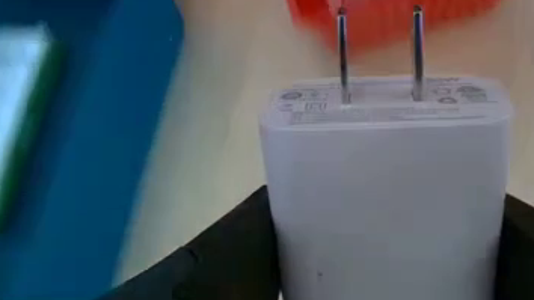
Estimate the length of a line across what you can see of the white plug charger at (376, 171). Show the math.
Actual span: about 3.8 cm
Edge pixels: (266, 171), (506, 171)
Apparent span = 506 - 266 = 240 px
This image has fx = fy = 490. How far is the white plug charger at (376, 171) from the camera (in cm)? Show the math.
Distance from the camera = focal length * actual span / apparent span = 490 * 3.8 / 240 = 7.8 cm
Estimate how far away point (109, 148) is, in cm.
22.6
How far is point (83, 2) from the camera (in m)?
0.310
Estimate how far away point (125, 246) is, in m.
0.248
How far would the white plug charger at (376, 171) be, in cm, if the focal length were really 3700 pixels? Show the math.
Distance from the camera = focal length * actual span / apparent span = 3700 * 3.8 / 240 = 58.6 cm
